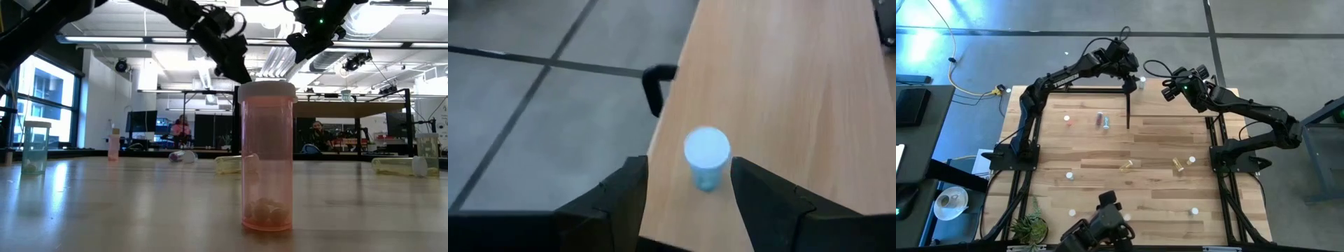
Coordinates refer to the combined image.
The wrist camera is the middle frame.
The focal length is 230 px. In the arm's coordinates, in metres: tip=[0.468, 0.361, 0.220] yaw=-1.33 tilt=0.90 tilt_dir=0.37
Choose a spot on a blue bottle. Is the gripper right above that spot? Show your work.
Blue bottle: pixel (706, 157)
Going straight down, the gripper lands at: (703, 205)
Offset right in the image ≈ 0.006 m
Offset up in the image ≈ 0.012 m
Image right, in the arm's axes = (cos(yaw), sin(yaw)) = (cos(-1.33), sin(-1.33)) = (0.238, -0.971)
Image up, in the arm's axes = (-sin(yaw), cos(yaw)) = (0.971, 0.238)
Move = offset right × image right + offset up × image up = 0.006 × (0.238, -0.971) + 0.012 × (0.971, 0.238) = (0.013, -0.003) m
Target = tip + move = (0.468, 0.361) + (0.013, -0.003) = (0.481, 0.358) m
Distance to move = √(0.013² + (-0.003)²) = 0.013 m
Lined up (within 0.02 m)? 0.013 < 0.02, so yes
